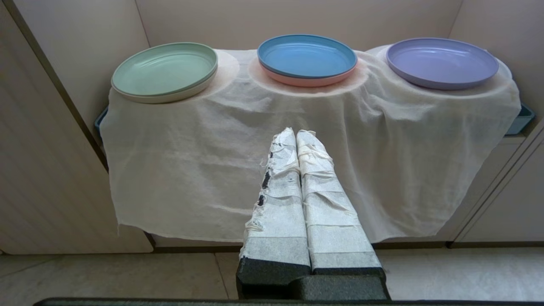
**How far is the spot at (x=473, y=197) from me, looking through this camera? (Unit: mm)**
approximately 604 mm

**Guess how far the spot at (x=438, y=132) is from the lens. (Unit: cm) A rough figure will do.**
approximately 48 cm

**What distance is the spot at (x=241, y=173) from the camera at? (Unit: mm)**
approximately 462 mm

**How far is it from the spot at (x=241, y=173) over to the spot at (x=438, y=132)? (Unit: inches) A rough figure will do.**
approximately 14 in

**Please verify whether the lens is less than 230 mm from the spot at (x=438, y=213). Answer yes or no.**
no

